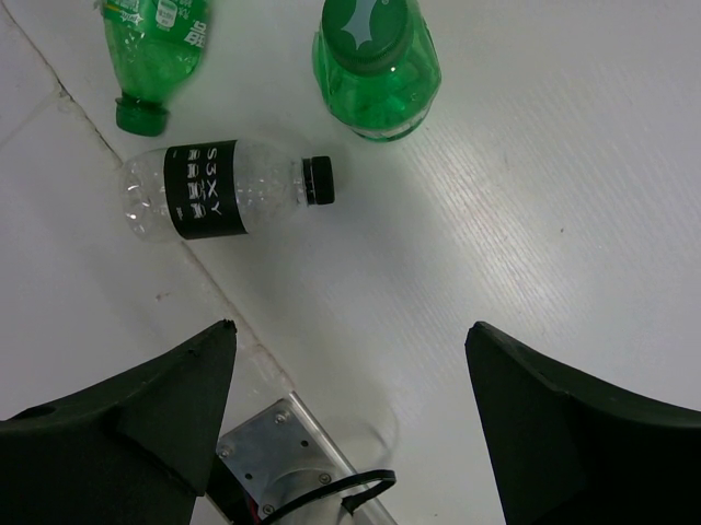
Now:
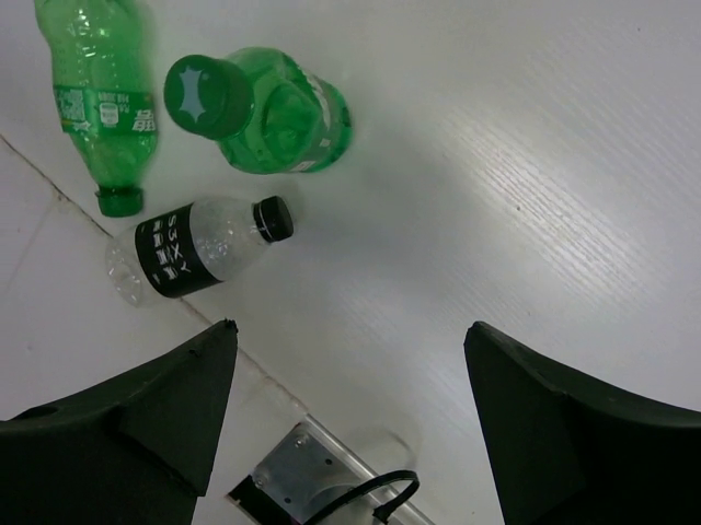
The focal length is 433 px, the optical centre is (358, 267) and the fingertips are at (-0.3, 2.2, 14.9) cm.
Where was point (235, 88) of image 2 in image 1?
[410, 24]
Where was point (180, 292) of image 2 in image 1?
[199, 234]
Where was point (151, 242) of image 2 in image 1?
[184, 171]
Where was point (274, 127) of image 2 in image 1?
[392, 86]
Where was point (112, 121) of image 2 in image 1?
[167, 24]
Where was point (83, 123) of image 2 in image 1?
[134, 14]
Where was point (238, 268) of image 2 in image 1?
[268, 222]
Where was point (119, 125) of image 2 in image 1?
[173, 30]
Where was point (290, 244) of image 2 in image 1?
[321, 210]
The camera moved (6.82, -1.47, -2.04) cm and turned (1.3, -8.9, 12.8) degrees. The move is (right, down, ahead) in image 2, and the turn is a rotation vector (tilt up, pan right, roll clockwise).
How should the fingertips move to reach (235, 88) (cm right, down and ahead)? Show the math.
In image 1: (410, 24)
Lens distortion: small
Without the rotation = (410, 24) rotated by (-1.3, 8.9, -12.8) degrees = (423, 19)
Parallax in x = 423 - 235 = 188 px
Pixels from centre = 423 - 358 = 65 px
Depth = (focal length * move right - pixels from centre * move ahead) / parallax = (433 * 6.82 - 65 * (-2.04)) / 188 = (2953.06 - (-132.6)) / 188 = 3085.66 / 188 = 16.4 cm
Right of the camera = (x - centre x) * depth / focal length = (235 - 358) * 16.4 / 433 = -4.7 cm
Down from the camera = (y - centre y) * depth / focal length = (88 - 267) * 16.4 / 433 = -6.8 cm
From the fingertips = (right, down, depth) - fingertips = (-4.7, -6.8, 16.4) - (-0.3, 2.2, 14.9) = (-4.4, -9.0, 1.5) cm
Between the fingers? no
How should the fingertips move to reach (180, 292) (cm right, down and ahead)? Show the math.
In image 1: (199, 234)
Lens distortion: small
Without the rotation = (199, 234) rotated by (-1.3, 8.9, -12.8) degrees = (269, 272)
Parallax in x = 269 - 180 = 89 px
Pixels from centre = 269 - 358 = -89 px
Depth = (focal length * move right - pixels from centre * move ahead) / parallax = (433 * 6.82 - (-89) * (-2.04)) / 89 = (2953.06 - 181.56) / 89 = 2771.5 / 89 = 31.1 cm
Right of the camera = (x - centre x) * depth / focal length = (180 - 358) * 31.1 / 433 = -12.8 cm
Down from the camera = (y - centre y) * depth / focal length = (292 - 267) * 31.1 / 433 = 1.8 cm
From the fingertips = (right, down, depth) - fingertips = (-12.8, 1.8, 31.1) - (-0.3, 2.2, 14.9) = (-12.5, -0.4, 16.2) cm
Between the fingers? no
